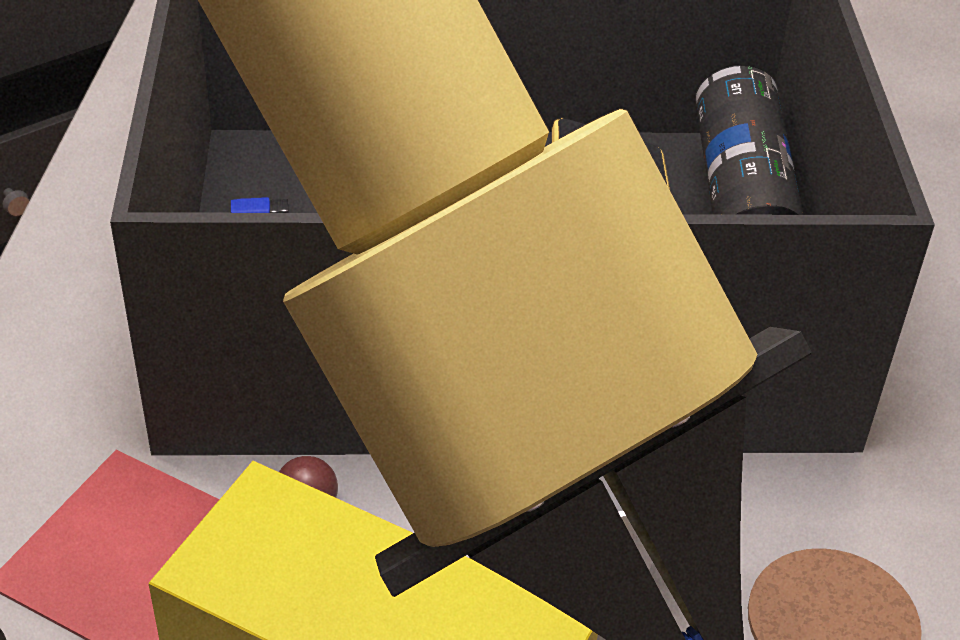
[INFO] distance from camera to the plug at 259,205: 990mm.
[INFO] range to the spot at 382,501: 834mm.
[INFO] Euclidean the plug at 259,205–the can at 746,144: 311mm.
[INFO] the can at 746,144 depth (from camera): 933mm.
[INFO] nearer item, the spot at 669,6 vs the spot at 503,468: The spot at 503,468.
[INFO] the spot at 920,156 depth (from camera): 1070mm.
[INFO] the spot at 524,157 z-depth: 309mm.
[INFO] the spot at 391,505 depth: 832mm.
